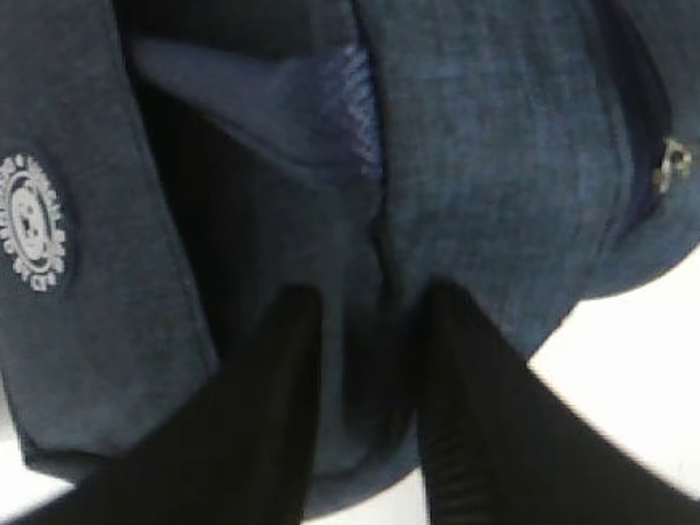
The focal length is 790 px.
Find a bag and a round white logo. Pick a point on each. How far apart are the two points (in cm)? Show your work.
Bag: at (358, 47), depth ≈ 10.5 cm
Round white logo: at (28, 204), depth ≈ 17.8 cm
Difference in the image plane ≈ 7.9 cm
Depth difference = 17.8 − 10.5 = 7.3 cm
Distance = √(difference in the image plane² + depth difference²) = √(7.9² + 7.3²) = 10.8 cm
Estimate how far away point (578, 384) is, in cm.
40.4
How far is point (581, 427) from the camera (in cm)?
8.0
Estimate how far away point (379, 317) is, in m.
0.111
